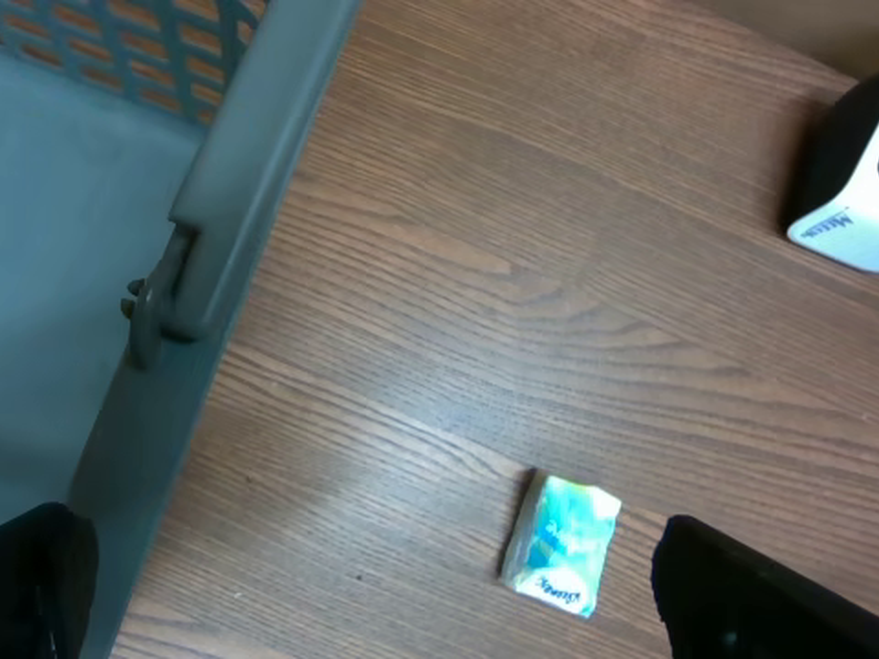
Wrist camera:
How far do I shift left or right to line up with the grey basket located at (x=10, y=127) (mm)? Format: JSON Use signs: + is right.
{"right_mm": -230}
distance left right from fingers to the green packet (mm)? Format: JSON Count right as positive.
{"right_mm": 116}
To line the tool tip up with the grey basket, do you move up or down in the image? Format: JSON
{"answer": "up"}
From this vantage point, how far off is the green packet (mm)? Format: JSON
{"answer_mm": 352}
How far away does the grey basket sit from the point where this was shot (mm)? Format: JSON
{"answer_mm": 378}
